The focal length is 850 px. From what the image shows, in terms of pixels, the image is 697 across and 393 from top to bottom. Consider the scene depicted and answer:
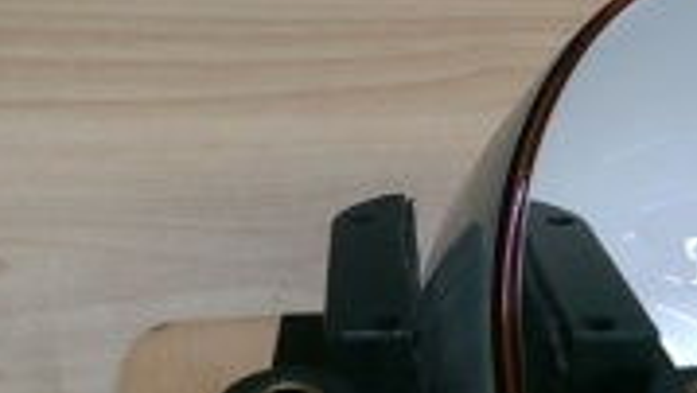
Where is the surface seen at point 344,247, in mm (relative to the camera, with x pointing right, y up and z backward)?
(0, -6, -103)

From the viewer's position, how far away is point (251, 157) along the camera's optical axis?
0.245 meters

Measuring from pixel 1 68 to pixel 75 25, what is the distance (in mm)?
25

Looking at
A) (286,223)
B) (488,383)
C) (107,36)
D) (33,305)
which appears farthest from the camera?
(107,36)

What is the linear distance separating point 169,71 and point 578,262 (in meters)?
0.182

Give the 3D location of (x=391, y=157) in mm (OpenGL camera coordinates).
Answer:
(13, 11, -253)

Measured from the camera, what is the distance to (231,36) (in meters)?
0.264

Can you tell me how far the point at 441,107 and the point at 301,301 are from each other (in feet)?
0.261

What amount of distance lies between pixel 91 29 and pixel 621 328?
0.692 ft

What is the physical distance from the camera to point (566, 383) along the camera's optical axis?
3.17 inches

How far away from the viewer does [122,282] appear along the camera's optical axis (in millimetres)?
220

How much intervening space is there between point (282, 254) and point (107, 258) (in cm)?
4.5

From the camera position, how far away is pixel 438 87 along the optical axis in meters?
0.268

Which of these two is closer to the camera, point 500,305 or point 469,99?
point 500,305

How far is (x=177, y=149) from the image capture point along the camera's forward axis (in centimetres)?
24.2

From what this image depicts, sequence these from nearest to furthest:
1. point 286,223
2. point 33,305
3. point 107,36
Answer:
1. point 33,305
2. point 286,223
3. point 107,36

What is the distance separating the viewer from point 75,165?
0.234m

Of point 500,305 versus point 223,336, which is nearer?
point 500,305

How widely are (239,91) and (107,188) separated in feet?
0.160

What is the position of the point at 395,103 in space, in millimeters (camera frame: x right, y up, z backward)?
(15, 28, -262)

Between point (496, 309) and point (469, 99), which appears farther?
point (469, 99)

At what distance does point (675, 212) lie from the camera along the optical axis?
0.545ft

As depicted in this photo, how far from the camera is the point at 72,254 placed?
0.728ft
